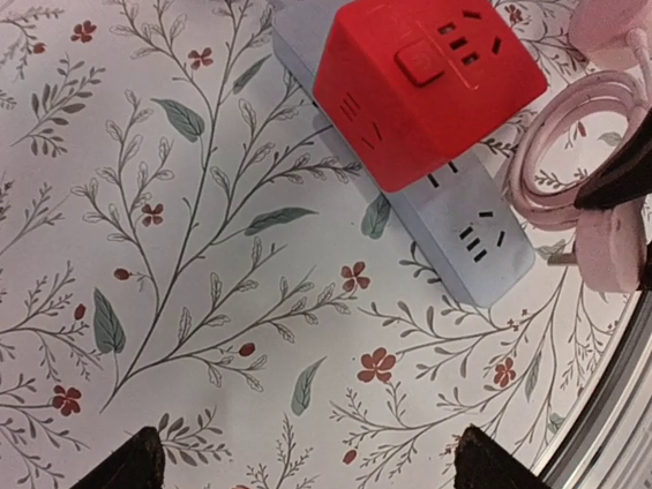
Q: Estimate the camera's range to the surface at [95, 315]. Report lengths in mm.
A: 170 mm
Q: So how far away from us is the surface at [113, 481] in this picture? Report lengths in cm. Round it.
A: 6 cm
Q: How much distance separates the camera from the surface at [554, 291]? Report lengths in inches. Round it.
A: 8 in
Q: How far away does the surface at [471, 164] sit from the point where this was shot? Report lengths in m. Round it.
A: 0.17 m
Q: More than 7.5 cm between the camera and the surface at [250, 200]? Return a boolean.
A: True
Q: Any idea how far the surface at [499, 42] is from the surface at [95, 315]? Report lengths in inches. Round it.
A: 8 in
